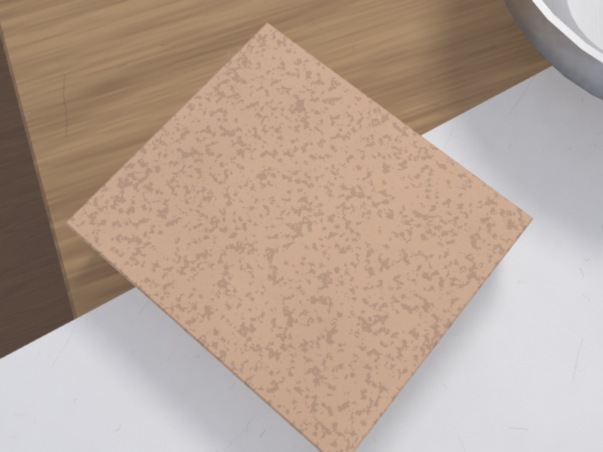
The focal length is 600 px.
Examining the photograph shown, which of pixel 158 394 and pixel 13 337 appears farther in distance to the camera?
pixel 13 337

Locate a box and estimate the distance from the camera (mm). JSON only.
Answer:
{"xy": [301, 236], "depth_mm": 215}

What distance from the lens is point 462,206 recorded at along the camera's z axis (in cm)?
21.9

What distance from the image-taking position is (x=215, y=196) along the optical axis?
22.0cm

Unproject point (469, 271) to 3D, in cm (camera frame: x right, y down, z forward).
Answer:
(5.9, 1.6, 21.2)

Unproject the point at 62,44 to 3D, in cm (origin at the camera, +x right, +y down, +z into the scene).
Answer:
(-11.1, -8.4, 28.0)

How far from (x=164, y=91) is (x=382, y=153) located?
109mm

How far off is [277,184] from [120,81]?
10.4cm

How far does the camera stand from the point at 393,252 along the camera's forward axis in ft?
0.70

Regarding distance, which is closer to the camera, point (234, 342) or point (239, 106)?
point (234, 342)

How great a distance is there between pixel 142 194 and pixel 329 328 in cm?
8.3

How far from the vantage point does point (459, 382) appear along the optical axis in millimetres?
236

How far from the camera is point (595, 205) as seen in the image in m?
0.26

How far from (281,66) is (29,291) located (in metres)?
0.86

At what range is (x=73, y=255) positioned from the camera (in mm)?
251

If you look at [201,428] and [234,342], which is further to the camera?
[201,428]

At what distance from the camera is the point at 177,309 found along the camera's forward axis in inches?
8.18

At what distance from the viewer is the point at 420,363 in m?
0.20
